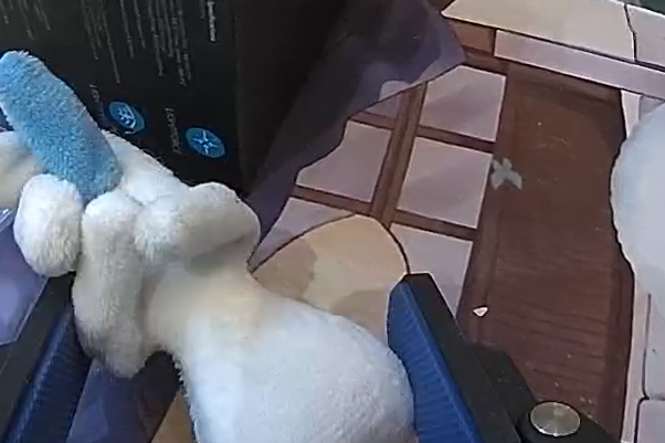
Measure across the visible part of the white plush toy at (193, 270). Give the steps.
Physical size: about 3.6 cm
Edges: (103, 361), (253, 212)
Size in pixels = sqrt((253 - 103)^2 + (361 - 212)^2) = 211 px
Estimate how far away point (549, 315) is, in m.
0.145
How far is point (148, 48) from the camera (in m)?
0.143
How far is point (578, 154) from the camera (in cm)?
17.5
